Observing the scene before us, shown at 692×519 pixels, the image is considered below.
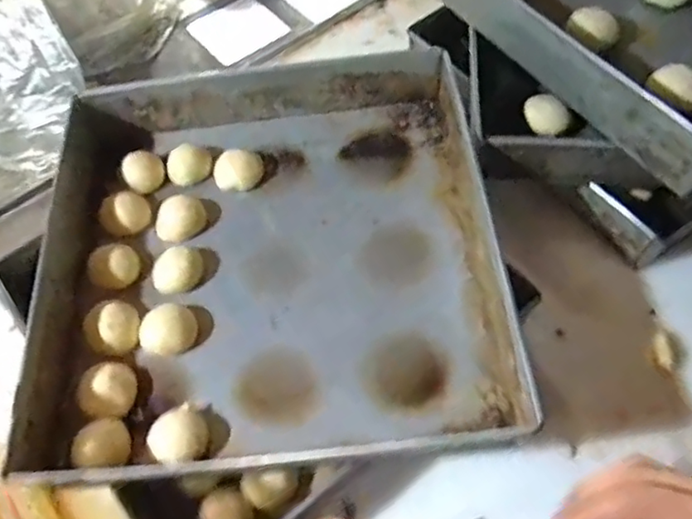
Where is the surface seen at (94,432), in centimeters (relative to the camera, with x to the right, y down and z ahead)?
(-21.3, 14.6, 50.1)

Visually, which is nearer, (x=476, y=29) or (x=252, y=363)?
(x=252, y=363)

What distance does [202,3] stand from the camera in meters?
2.44

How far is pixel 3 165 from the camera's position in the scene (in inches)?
70.92

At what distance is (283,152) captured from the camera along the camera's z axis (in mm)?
694

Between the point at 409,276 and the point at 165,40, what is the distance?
2015mm

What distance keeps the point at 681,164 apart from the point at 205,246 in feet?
1.49

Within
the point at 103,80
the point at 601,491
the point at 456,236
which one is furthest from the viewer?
the point at 103,80

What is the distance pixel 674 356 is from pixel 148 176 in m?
0.57

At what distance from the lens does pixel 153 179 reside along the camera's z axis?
659mm

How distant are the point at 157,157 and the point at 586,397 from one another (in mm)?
517

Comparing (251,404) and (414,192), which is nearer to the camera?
(251,404)

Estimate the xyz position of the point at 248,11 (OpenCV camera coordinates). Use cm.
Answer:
(-39.9, -101.1, 243.2)

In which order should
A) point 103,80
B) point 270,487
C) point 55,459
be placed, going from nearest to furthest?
point 55,459 < point 270,487 < point 103,80

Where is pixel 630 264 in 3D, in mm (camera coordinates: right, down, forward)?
(308, 5, 664)

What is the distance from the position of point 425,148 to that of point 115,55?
1891 millimetres

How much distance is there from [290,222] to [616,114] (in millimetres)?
326

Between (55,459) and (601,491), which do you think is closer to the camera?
(601,491)

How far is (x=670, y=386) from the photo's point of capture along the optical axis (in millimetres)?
591

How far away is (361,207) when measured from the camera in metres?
0.63

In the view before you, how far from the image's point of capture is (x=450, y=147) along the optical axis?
66.2 centimetres

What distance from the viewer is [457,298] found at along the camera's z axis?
1.900 ft

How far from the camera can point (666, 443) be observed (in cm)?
56.9
